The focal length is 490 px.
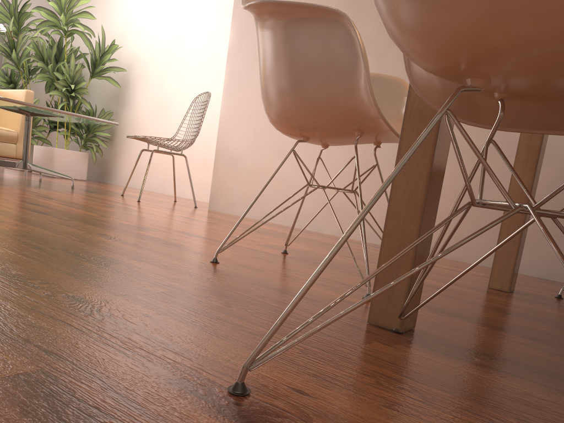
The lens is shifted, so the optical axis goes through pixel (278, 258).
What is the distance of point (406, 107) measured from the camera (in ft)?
3.10

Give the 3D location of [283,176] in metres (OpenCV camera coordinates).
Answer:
(0.04, -0.55, 3.27)

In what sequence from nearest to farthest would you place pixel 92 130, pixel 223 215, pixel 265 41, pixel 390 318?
pixel 390 318
pixel 265 41
pixel 223 215
pixel 92 130

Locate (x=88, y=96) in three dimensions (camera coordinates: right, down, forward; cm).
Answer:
(-230, -196, 589)

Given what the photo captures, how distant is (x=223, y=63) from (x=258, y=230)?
254 centimetres

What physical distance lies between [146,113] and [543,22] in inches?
207

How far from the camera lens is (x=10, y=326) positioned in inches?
27.6

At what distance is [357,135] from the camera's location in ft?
4.52

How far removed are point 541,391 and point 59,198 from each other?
2.72 metres

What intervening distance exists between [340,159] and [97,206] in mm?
1458

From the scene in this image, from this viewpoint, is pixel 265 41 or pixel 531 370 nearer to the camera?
pixel 531 370

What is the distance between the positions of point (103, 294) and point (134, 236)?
0.85 metres

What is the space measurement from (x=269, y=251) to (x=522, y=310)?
2.96 ft

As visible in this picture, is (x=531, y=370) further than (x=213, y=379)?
Yes

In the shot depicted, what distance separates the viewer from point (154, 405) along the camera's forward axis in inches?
20.9

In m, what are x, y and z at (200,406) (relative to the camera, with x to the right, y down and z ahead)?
(-0.09, 0.16, 0.54)

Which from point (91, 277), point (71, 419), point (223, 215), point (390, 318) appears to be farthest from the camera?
point (223, 215)

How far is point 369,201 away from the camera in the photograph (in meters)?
0.58

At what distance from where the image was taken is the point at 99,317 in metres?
0.80

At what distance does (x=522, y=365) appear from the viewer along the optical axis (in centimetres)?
88

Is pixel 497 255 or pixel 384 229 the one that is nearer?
pixel 384 229

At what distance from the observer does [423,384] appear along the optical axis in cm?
71

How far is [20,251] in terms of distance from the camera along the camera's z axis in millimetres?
1214
